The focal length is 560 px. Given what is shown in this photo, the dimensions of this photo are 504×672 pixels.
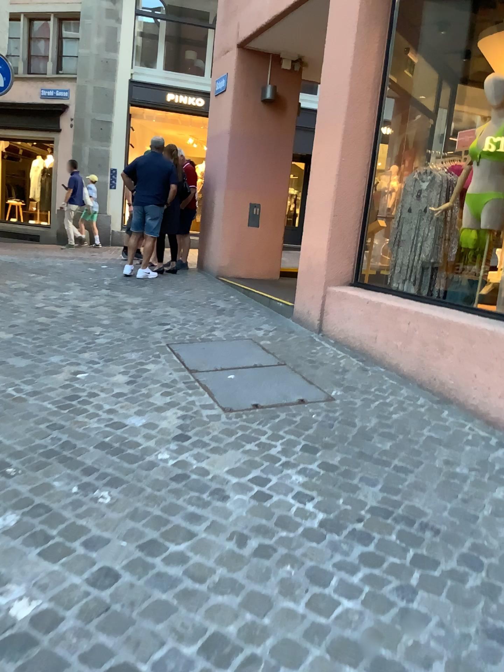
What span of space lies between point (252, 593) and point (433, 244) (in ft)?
11.3

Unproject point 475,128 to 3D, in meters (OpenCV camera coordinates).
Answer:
(1.56, -1.39, 3.86)

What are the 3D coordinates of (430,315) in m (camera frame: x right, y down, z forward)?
(1.16, -0.09, 3.59)

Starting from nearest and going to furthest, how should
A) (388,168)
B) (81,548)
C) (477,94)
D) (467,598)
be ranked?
1. (467,598)
2. (81,548)
3. (477,94)
4. (388,168)

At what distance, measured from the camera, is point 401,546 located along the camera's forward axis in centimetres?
197

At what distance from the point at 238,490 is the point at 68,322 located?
3034 mm

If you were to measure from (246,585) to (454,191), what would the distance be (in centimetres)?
352

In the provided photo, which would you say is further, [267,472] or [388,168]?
[388,168]

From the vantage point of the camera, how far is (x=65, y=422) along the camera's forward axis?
9.31 ft

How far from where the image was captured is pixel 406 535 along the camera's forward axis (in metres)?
2.04

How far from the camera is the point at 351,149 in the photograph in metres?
4.62

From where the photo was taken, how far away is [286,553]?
1.89 m

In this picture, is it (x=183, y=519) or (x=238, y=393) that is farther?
(x=238, y=393)

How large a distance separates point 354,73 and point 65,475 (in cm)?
380

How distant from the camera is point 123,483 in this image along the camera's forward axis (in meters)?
2.28

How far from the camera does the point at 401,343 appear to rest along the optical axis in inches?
151

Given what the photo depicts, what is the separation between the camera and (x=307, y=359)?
4.10 meters

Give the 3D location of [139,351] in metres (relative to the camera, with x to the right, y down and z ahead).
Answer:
(-0.82, 0.17, 4.08)

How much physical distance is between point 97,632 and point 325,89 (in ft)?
14.0

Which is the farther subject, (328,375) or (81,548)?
(328,375)

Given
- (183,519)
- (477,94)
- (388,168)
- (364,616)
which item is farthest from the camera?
(388,168)

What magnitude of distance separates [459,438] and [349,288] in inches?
73.6

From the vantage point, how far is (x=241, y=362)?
3961 millimetres
